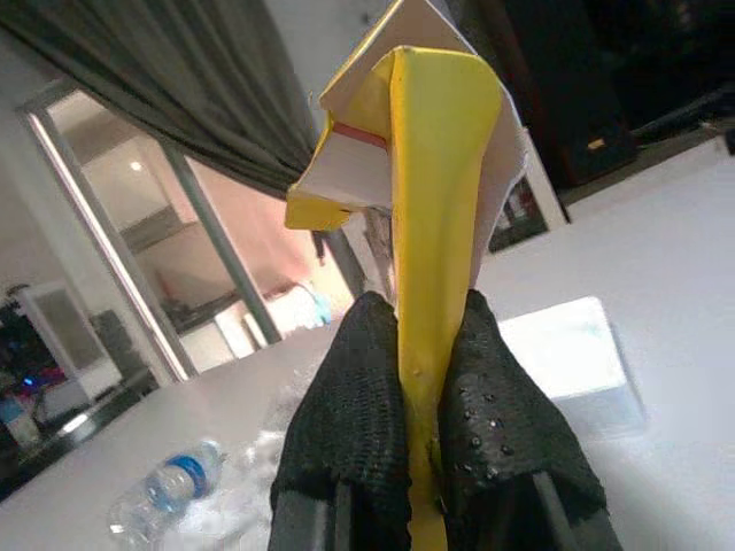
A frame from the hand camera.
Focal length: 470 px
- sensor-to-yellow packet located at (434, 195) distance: 6.9 cm
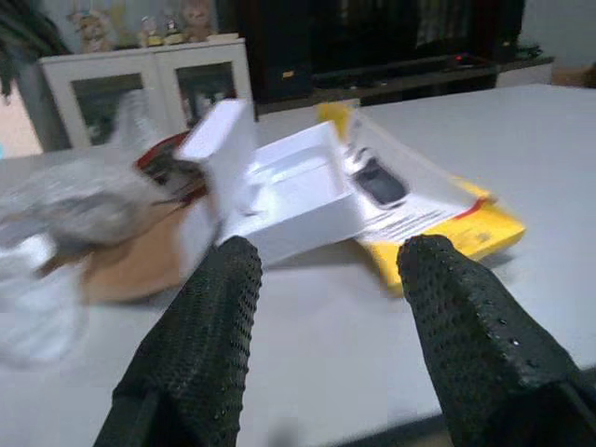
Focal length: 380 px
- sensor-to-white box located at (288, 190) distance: 33.3 cm
